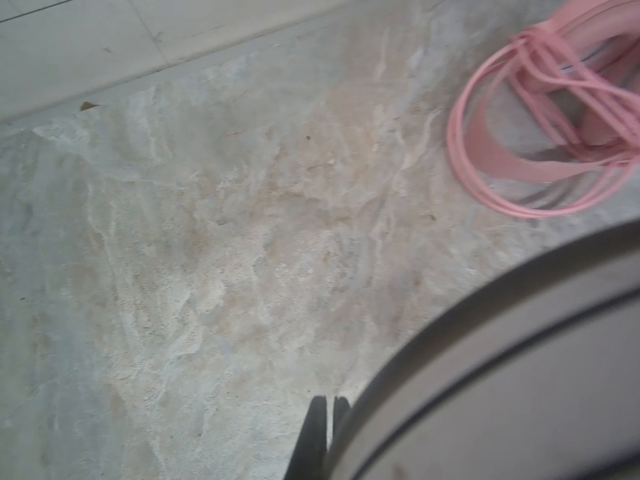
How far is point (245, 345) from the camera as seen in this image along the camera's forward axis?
0.885 feet

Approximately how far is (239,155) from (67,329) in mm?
246

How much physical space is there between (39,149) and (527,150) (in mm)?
571

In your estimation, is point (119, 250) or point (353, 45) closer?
point (119, 250)

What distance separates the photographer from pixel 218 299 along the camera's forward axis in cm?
28.2

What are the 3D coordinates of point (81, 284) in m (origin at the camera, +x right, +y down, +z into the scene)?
(-0.254, 0.044, 0.290)

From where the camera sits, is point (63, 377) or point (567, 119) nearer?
point (63, 377)

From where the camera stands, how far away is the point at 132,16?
0.319 m

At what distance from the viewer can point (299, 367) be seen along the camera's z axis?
0.263 m

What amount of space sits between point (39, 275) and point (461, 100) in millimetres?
481

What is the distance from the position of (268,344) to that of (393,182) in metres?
0.214

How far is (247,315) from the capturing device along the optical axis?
277 mm

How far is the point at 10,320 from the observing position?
0.283 metres

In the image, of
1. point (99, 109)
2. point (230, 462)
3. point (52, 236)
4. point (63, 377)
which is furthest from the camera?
point (99, 109)

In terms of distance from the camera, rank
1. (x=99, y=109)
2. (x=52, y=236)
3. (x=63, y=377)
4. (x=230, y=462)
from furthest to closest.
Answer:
(x=99, y=109) > (x=52, y=236) > (x=63, y=377) > (x=230, y=462)

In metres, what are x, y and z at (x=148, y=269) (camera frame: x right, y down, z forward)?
(-0.184, 0.030, 0.292)

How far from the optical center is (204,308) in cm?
28.0

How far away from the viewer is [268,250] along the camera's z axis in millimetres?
293

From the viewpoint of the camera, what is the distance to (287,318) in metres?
0.275

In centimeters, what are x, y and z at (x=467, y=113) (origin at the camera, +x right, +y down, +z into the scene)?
(17.8, -14.1, 32.5)

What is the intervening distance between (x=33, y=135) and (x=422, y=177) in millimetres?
460

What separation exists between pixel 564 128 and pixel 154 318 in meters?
0.498

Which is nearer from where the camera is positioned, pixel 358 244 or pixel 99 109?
pixel 358 244
